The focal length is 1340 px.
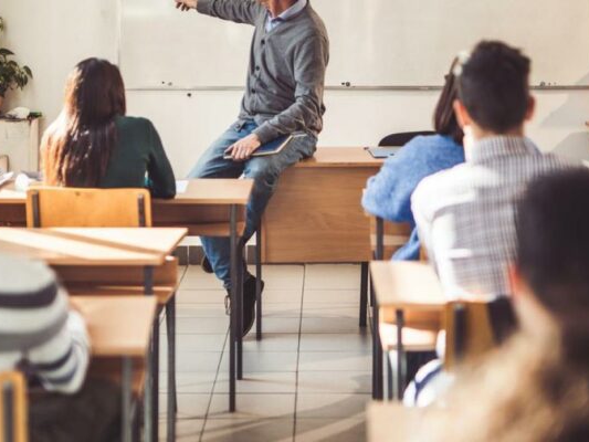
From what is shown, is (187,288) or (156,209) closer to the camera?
(156,209)

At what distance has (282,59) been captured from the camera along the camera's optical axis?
5617mm

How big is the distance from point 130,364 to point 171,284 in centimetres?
152

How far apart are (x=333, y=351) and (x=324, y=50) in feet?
4.13

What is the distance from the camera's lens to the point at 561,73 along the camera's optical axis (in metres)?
7.33

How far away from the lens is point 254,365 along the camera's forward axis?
17.0ft

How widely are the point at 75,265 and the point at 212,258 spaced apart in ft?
4.95

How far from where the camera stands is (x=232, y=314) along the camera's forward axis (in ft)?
15.3

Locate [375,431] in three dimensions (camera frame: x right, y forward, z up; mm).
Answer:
(126, 2099, -328)

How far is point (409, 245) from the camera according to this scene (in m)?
3.83

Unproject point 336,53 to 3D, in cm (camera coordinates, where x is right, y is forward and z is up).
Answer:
(23, 730, 91)

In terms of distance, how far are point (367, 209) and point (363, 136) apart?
11.3 ft

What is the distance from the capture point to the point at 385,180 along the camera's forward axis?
3.85 meters

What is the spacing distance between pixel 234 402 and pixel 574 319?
10.7 ft

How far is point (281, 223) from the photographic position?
5609 mm

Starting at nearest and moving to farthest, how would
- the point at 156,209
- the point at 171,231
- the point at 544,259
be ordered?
1. the point at 544,259
2. the point at 171,231
3. the point at 156,209

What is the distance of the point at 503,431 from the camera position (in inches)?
48.1

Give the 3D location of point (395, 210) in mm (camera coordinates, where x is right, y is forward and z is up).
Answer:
(287, 3847, 30)

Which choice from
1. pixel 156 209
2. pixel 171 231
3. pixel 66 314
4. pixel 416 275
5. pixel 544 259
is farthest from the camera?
pixel 156 209

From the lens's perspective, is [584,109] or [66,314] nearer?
[66,314]

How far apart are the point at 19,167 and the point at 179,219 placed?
8.39 feet

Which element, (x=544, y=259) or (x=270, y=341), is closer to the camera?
(x=544, y=259)

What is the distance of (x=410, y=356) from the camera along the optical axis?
3.70 metres
